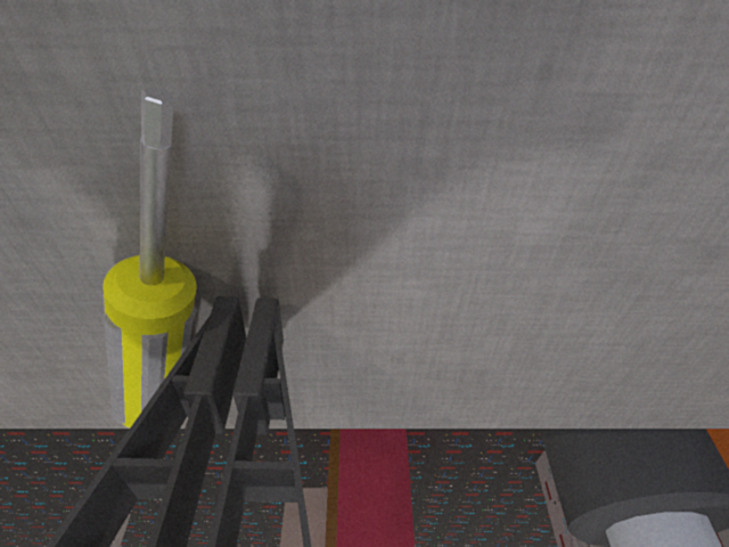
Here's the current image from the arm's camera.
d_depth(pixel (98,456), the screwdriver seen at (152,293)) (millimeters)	2197
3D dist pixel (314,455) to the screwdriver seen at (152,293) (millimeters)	2398
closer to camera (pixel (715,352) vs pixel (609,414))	pixel (715,352)
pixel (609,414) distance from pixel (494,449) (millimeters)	2309
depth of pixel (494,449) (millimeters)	2281
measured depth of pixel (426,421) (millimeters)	200
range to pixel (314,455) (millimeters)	2317
